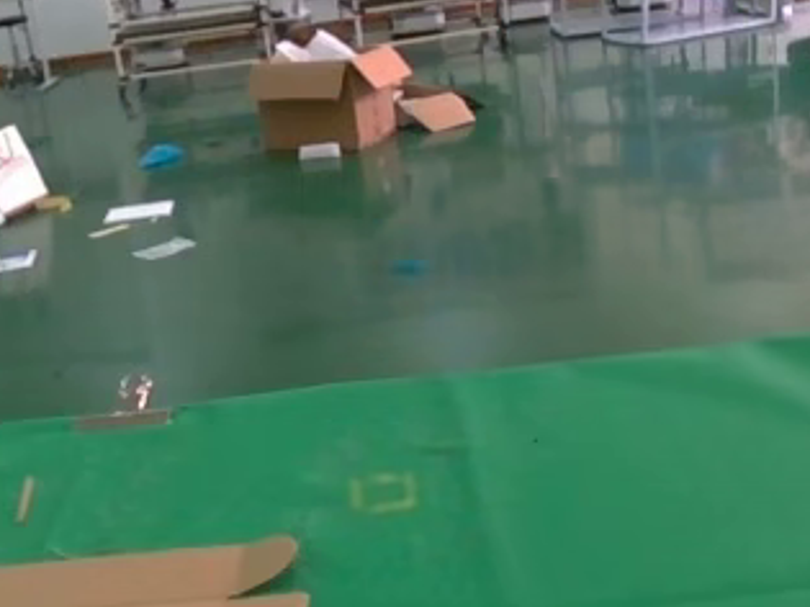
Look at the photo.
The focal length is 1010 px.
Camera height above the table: 34.2 cm
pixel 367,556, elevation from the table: 0.0 cm
